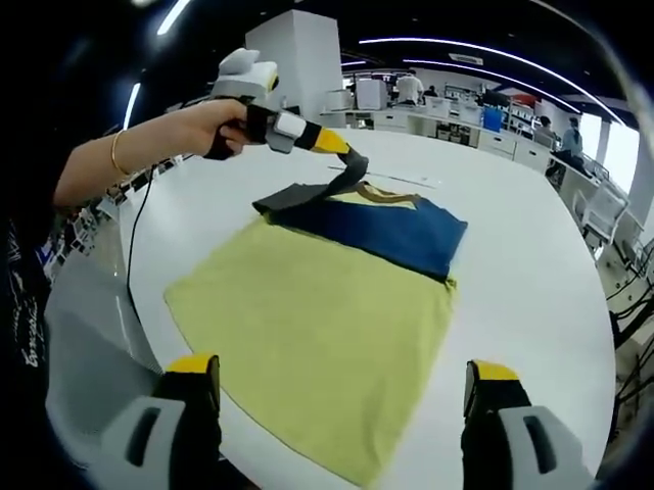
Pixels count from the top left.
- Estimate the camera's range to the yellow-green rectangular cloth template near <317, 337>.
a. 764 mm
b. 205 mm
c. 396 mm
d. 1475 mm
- b. 205 mm
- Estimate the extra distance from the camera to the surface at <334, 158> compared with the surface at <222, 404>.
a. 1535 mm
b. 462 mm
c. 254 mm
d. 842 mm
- b. 462 mm
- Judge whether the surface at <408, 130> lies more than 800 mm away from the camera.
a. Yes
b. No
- a. Yes
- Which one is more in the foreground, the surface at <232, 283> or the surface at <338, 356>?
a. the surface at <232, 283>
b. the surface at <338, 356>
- b. the surface at <338, 356>
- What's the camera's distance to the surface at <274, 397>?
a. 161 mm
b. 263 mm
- a. 161 mm
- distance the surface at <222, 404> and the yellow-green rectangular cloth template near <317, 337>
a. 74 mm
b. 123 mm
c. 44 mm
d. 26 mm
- b. 123 mm
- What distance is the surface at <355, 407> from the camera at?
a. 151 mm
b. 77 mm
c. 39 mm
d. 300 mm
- a. 151 mm
